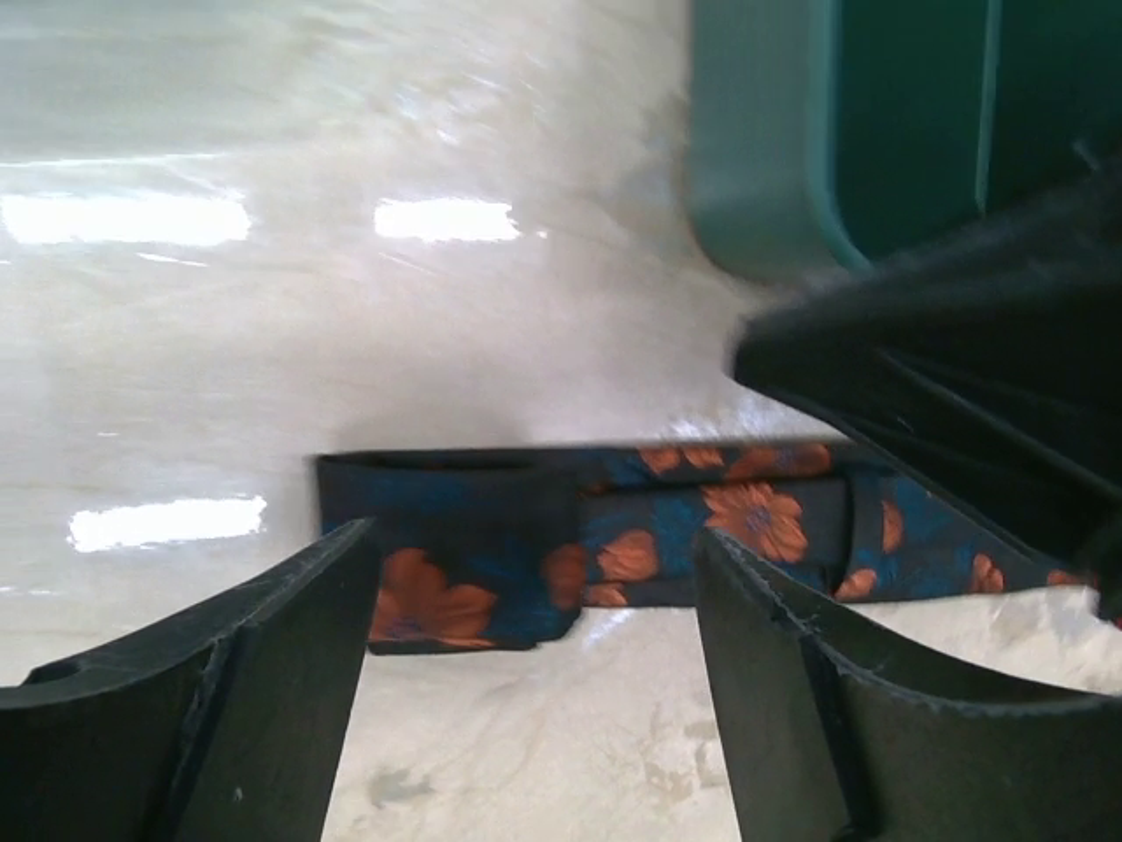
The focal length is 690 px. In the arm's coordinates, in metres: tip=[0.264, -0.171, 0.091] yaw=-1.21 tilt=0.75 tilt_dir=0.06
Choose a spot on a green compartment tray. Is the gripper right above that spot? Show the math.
Green compartment tray: at (828, 141)
Spot straight below the gripper: (504, 500)
Offset right in the picture ≈ 0.063 m
Offset up in the picture ≈ 0.086 m
Picture right, in the arm's axes = (cos(yaw), sin(yaw)) = (cos(-1.21), sin(-1.21)) = (0.353, -0.936)
Picture up, in the arm's axes = (-sin(yaw), cos(yaw)) = (0.936, 0.353)
Move = offset right × picture right + offset up × picture up = 0.063 × (0.353, -0.936) + 0.086 × (0.936, 0.353) = (0.103, -0.029) m
New position = tip + move = (0.264, -0.171) + (0.103, -0.029) = (0.367, -0.200) m
Distance to move = √(0.103² + (-0.029)²) = 0.107 m
Lined up (within 0.02 m)? 0.107 ≥ 0.02, so no
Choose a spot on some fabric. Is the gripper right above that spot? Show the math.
Fabric: at (504, 542)
Spot straight below the gripper: (504, 500)
Offset right in the picture ≈ -0.001 m
Offset up in the picture ≈ -0.011 m
Picture right, in the arm's axes = (cos(yaw), sin(yaw)) = (cos(-1.21), sin(-1.21)) = (0.353, -0.936)
Picture up, in the arm's axes = (-sin(yaw), cos(yaw)) = (0.936, 0.353)
Move = offset right × picture right + offset up × picture up = -0.001 × (0.353, -0.936) + (-0.011) × (0.936, 0.353) = (-0.011, -0.003) m
New position = tip + move = (0.264, -0.171) + (-0.011, -0.003) = (0.253, -0.174) m
Distance to move = √((-0.011)² + (-0.003)²) = 0.011 m
Lined up (within 0.02 m)? 0.011 < 0.02, so yes
